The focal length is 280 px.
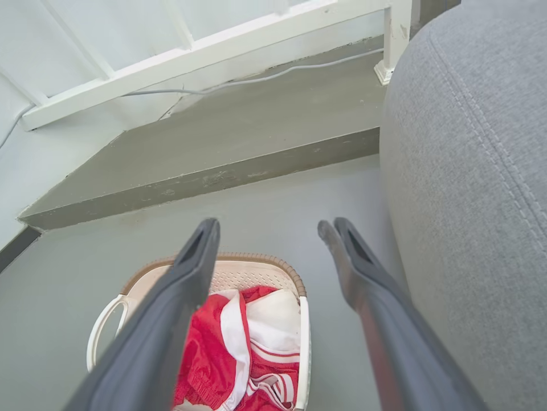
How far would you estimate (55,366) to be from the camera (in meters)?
0.519

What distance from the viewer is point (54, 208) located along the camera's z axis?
0.685 m

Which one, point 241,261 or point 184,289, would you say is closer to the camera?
point 184,289

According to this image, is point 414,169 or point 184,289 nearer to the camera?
point 184,289

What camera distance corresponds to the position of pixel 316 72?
0.695 metres

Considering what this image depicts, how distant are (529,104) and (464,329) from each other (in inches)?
5.86

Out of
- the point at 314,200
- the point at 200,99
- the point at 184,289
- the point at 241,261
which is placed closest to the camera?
the point at 184,289

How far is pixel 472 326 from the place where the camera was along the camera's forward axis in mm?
174

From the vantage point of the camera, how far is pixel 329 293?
1.477 feet

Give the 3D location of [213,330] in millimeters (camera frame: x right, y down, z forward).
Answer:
(-85, 180, 395)

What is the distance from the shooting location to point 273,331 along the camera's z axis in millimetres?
399

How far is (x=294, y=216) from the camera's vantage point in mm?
556

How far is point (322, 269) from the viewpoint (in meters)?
0.478

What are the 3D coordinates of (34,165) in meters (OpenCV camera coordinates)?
(-0.620, -0.105, 0.681)

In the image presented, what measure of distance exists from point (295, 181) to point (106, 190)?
46.4 cm

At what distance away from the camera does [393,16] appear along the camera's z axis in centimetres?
50.2

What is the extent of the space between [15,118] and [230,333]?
2.310 feet

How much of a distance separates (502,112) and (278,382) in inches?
15.00

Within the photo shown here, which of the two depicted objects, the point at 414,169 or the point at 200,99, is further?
the point at 200,99

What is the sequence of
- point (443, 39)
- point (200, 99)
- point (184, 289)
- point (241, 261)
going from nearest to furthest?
point (184, 289) < point (443, 39) < point (241, 261) < point (200, 99)

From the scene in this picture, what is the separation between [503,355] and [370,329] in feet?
0.439

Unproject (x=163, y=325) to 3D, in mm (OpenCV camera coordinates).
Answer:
(-27, 29, 66)

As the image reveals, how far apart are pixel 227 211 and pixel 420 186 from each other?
1.432 ft
